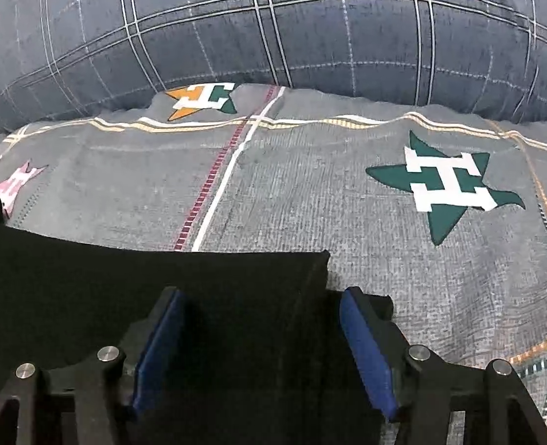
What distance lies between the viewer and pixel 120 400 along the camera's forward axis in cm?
5.7

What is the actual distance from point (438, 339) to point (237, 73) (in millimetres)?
307

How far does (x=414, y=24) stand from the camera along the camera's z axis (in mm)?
222

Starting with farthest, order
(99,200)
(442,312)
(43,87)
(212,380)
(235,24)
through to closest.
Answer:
(43,87), (235,24), (99,200), (442,312), (212,380)

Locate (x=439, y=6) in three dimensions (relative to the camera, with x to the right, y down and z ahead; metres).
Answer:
(0.165, -0.206, 0.203)

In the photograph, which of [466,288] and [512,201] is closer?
[466,288]

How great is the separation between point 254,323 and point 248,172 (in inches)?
4.34

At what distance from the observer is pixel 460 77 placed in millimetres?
243

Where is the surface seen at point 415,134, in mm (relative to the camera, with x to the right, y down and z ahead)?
(108, -65, 204)

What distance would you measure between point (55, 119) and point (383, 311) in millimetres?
524

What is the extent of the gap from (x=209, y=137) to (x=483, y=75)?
28.7cm

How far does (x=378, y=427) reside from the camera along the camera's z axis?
8.6cm

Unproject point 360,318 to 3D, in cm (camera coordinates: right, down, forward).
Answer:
(2.9, 3.2, 9.3)

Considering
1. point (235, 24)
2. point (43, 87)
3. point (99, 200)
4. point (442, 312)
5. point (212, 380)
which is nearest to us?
point (212, 380)

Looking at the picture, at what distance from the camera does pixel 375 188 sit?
0.170 metres

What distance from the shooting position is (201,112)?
0.928 feet

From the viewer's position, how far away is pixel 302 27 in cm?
25.2

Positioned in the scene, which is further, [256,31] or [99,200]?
[256,31]

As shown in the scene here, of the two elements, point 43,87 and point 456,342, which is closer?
point 456,342

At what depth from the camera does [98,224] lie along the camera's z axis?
0.594 ft

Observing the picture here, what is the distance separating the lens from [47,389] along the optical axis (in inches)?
2.14

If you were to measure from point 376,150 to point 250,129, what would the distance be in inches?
3.92

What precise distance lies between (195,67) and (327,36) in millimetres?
150
